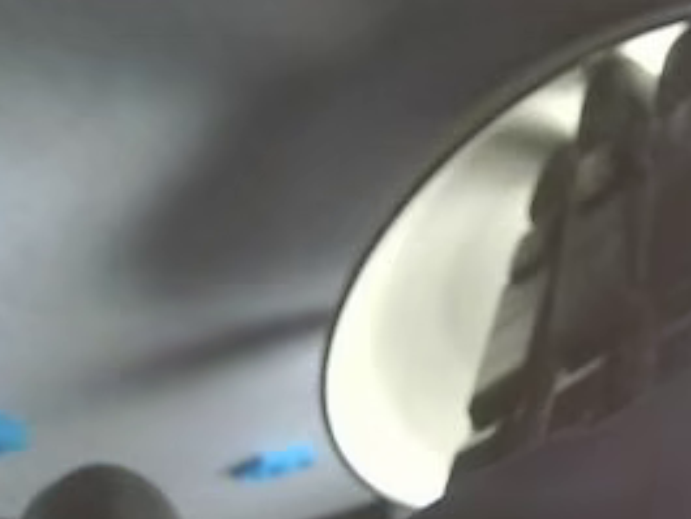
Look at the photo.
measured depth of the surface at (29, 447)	14.4 inches
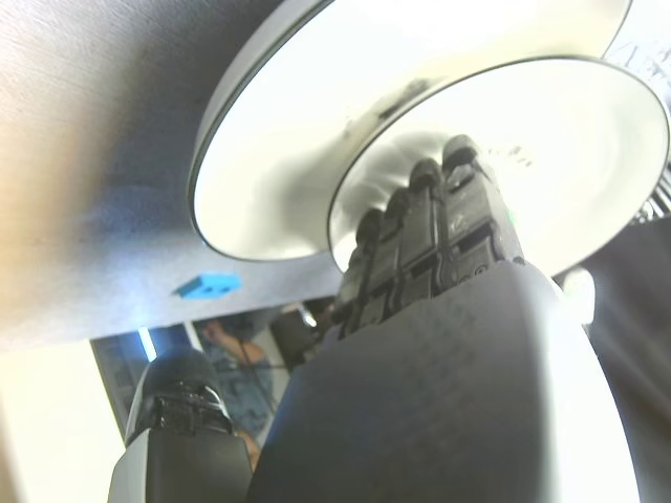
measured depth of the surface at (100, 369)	17.4 inches
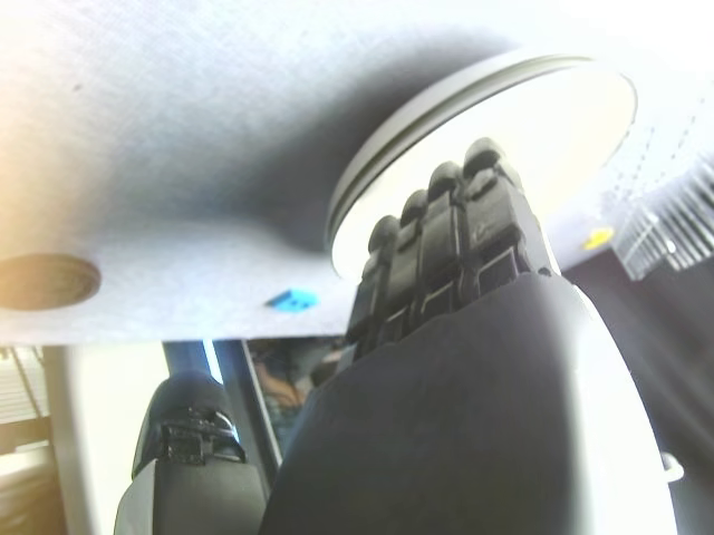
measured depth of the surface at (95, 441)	17.4 inches
